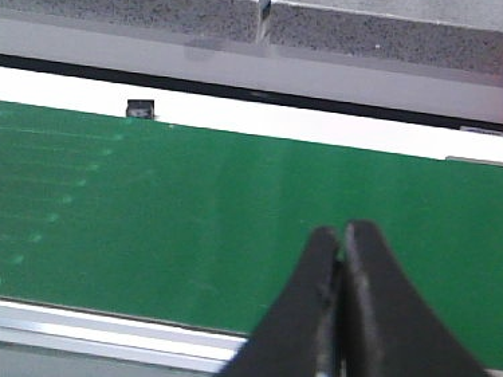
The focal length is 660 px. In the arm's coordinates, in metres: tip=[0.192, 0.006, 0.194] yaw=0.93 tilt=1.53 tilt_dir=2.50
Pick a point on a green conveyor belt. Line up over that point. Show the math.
Green conveyor belt: at (67, 208)
Spot straight below the gripper: below the picture
Gap right in the picture ≈ -0.126 m
Gap up in the picture ≈ 0.167 m
Picture right, in the arm's axes = (cos(yaw), sin(yaw)) = (cos(0.93), sin(0.93)) = (0.598, 0.802)
Picture up, in the arm's axes = (-sin(yaw), cos(yaw)) = (-0.802, 0.598)
Move = gap right × picture right + gap up × picture up = -0.126 × (0.598, 0.802) + 0.167 × (-0.802, 0.598) = (-0.209, -0.001) m
Target = tip + move = (0.192, 0.006) + (-0.209, -0.001) = (-0.017, 0.005) m
Distance to move = √((-0.209)² + (-0.001)²) = 0.209 m
Lined up before the move (within 0.02 m)? 0.209 ≥ 0.02, so no
